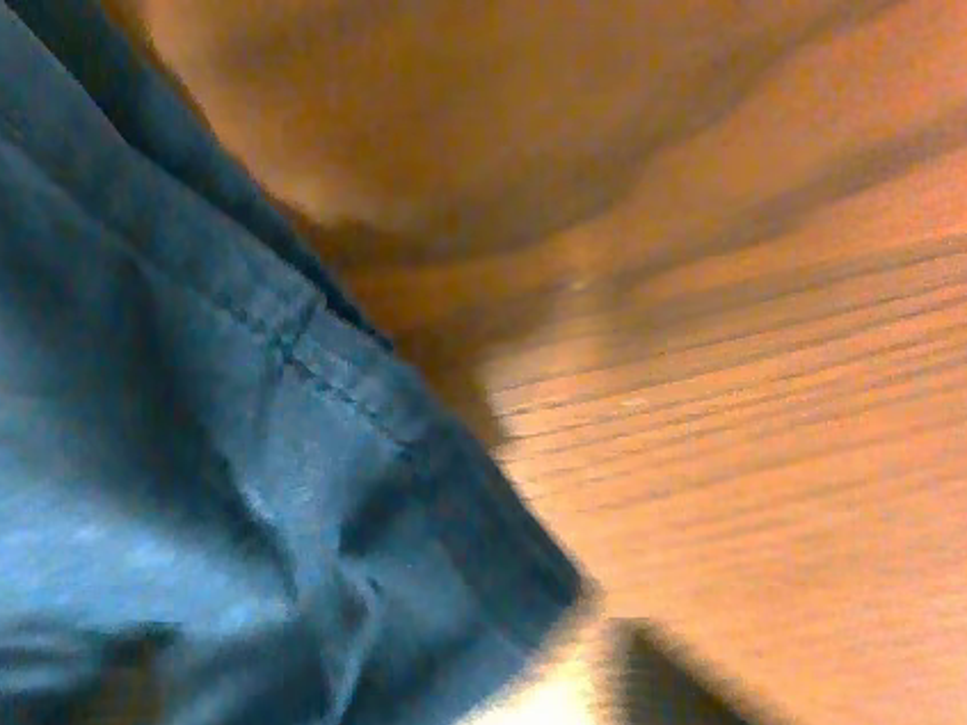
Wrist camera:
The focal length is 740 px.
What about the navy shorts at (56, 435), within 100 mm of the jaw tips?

Yes

